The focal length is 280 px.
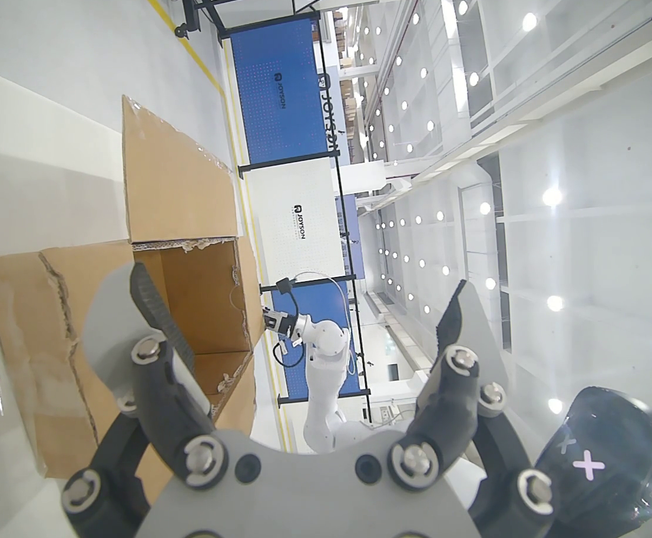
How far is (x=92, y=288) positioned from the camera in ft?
0.748

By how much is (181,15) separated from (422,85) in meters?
4.852

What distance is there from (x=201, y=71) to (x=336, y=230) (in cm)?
198.7

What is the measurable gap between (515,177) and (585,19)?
1995mm

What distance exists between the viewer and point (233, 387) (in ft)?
1.387

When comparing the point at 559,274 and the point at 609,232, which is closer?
the point at 609,232

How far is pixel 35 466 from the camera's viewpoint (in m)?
0.249

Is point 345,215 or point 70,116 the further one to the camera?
point 345,215

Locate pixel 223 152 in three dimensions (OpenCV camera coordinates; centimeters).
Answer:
(-104.8, -119.4, 281.9)

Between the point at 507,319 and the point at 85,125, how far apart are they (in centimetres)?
566.5

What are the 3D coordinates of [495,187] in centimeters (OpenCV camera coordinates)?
(279.9, -135.0, 469.6)

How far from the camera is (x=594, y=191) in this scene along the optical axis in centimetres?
325.6

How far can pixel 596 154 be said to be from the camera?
317.6 cm

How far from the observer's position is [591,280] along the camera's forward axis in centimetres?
341.8

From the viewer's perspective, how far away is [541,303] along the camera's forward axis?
4.094 metres

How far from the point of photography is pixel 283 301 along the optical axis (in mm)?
3353

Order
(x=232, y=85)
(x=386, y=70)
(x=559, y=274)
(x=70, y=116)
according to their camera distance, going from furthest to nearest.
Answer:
(x=386, y=70)
(x=559, y=274)
(x=232, y=85)
(x=70, y=116)

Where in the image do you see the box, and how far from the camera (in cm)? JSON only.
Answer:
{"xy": [188, 284], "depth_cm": 53.0}
